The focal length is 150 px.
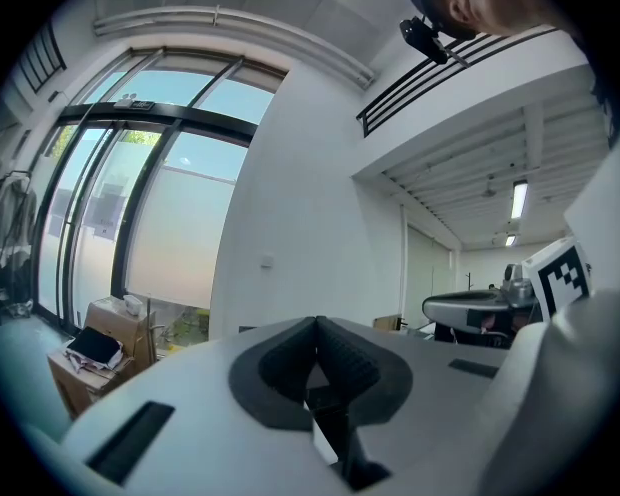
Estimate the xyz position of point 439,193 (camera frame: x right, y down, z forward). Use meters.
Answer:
(2.171, -0.907, 1.972)

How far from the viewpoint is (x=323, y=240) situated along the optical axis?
1419mm

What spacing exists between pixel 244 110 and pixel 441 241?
513.5 centimetres

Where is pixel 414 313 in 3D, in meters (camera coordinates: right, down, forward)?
(2.017, 1.282, 2.447)

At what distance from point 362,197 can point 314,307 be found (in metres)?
1.39

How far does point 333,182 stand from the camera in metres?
1.54

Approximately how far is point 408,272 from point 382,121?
95.10 inches

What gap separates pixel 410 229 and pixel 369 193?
1458 mm

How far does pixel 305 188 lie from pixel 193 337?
1.73 meters

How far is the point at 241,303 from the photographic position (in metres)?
1.03

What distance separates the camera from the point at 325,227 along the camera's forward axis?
1443 mm

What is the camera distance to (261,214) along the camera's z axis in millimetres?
1162

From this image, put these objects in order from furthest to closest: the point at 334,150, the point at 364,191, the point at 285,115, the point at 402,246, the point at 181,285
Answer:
1. the point at 402,246
2. the point at 364,191
3. the point at 334,150
4. the point at 285,115
5. the point at 181,285

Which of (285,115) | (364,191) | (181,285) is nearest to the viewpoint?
(181,285)

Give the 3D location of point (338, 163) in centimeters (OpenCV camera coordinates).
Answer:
(33.4, -99.4, 161.0)

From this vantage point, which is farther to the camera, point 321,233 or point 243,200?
point 321,233

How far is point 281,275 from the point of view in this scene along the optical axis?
1203mm

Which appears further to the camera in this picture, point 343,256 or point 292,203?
point 343,256

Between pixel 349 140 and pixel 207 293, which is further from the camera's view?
pixel 349 140

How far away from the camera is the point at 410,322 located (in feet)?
7.75

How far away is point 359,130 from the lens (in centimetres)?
191.7

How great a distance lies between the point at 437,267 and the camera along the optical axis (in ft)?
10.48

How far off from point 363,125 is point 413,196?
57.99 inches
